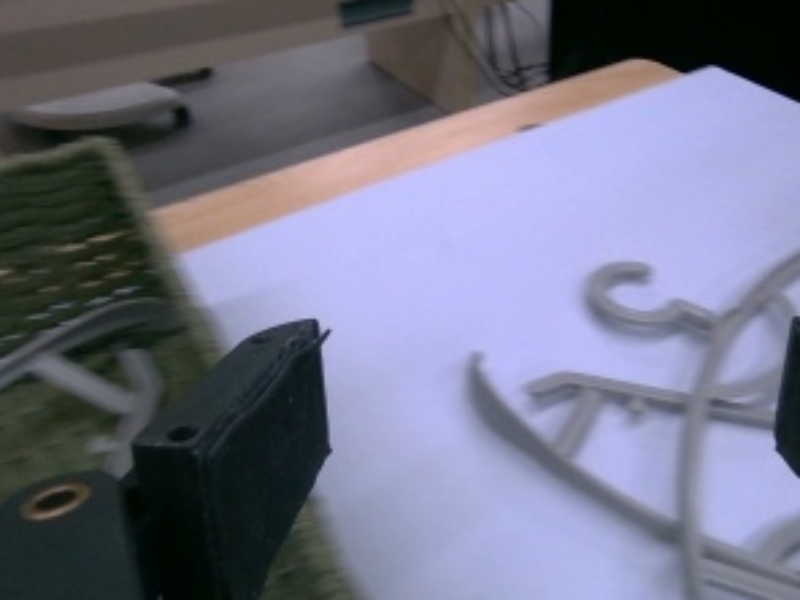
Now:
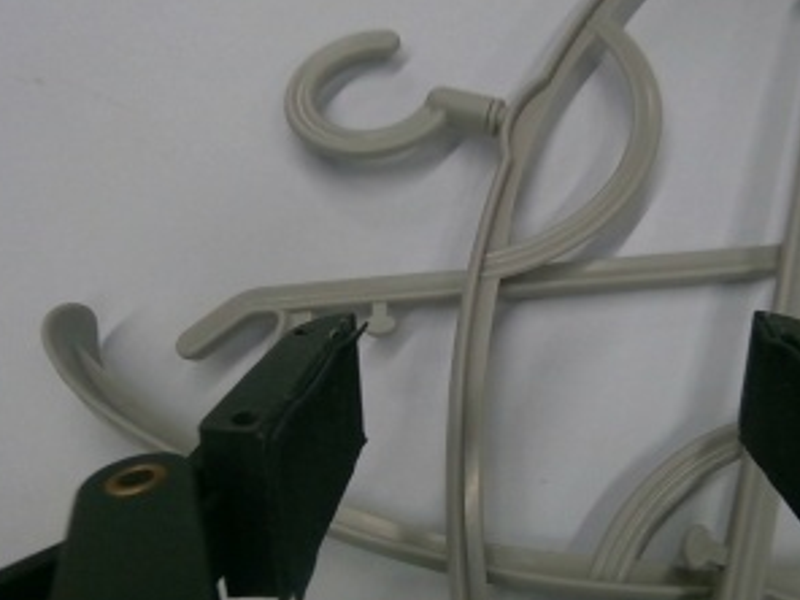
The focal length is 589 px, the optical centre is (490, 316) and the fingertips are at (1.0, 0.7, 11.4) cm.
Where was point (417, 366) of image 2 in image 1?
[652, 438]
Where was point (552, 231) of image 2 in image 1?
[736, 383]
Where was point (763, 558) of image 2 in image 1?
out of view
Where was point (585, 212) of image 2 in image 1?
[758, 378]
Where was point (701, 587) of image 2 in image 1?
out of view
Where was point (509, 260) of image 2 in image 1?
[713, 391]
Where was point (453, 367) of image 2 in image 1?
[678, 441]
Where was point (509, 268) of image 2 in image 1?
[713, 395]
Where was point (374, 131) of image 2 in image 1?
[635, 310]
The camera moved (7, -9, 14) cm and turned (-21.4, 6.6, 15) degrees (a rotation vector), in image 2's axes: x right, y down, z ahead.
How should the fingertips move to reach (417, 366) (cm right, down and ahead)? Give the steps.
In image 1: (652, 438)
Lens distortion: small
Corrected for the turn = (652, 438) rotated by (21.4, -6.6, -15) degrees = (578, 181)
Parallax in y = 181 − 366 = -185 px
Pixels from centre = 181 − 316 = -135 px
Depth = (focal length × move down − pixels from centre × move ahead) / parallax = (589 × (-9) − (-135) × 14) / (-185) = (-5301 − (-1890)) / (-185) = -3411 / (-185) = 18.4 cm
Right of the camera = (x − centre x) × depth / focal length = (417 − 490) × 18.4 / 589 = -2.3 cm
Down from the camera = (y − centre y) × depth / focal length = (366 − 316) × 18.4 / 589 = 1.6 cm
From the fingertips = (right, down, depth) − fingertips = (-2.3, 1.6, 18.4) − (1.0, 0.7, 11.4) = (-3.3, 0.9, 7.0) cm
Between the fingers? no
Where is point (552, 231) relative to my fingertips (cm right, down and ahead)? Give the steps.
In image 1: (736, 383)
Lens distortion: small
Corrected for the turn = (736, 383) rotated by (21.4, -6.6, -15) degrees = (649, 104)
Parallax in y = 104 − 231 = -127 px
Pixels from centre = 104 − 316 = -212 px
Depth = (focal length × move down − pixels from centre × move ahead) / parallax = (589 × (-9) − (-212) × 14) / (-127) = (-5301 − (-2968)) / (-127) = -2333 / (-127) = 18.4 cm
Right of the camera = (x − centre x) × depth / focal length = (552 − 490) × 18.4 / 589 = 1.9 cm
Down from the camera = (y − centre y) × depth / focal length = (231 − 316) × 18.4 / 589 = -2.7 cm
From the fingertips = (right, down, depth) − fingertips = (1.9, -2.7, 18.4) − (1.0, 0.7, 11.4) = (0.9, -3.4, 7.0) cm
Between the fingers? no
